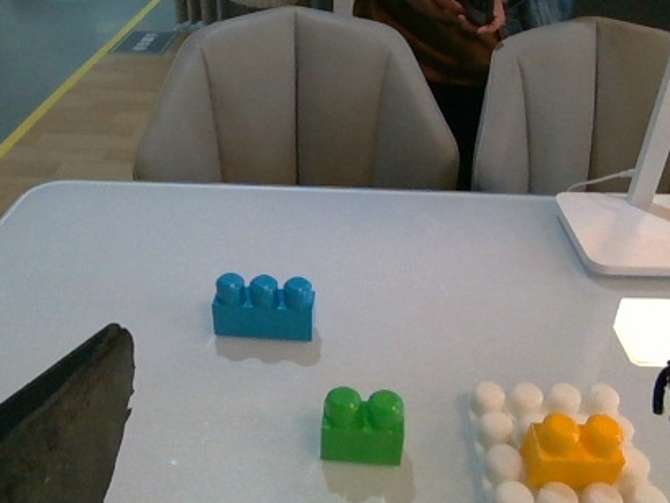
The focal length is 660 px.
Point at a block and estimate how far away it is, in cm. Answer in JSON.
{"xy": [261, 311], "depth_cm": 61.5}
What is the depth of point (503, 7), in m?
1.060
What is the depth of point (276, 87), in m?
0.984
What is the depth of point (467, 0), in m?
1.011
